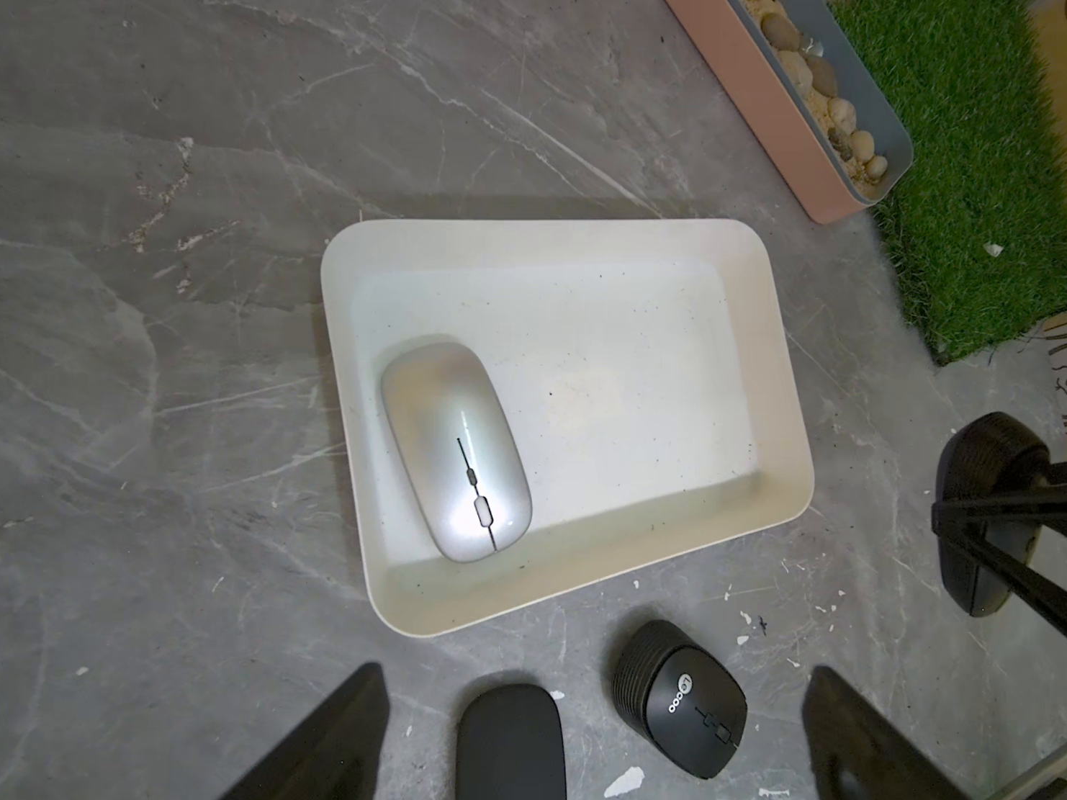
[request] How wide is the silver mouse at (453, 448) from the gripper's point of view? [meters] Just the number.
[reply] 0.06
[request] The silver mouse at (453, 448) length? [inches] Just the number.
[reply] 4
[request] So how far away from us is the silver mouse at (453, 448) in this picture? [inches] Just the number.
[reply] 10
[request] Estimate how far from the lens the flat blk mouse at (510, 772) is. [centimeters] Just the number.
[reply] 24
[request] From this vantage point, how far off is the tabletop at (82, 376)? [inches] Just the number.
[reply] 9
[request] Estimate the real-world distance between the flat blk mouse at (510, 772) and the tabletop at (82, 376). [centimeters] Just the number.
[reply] 27
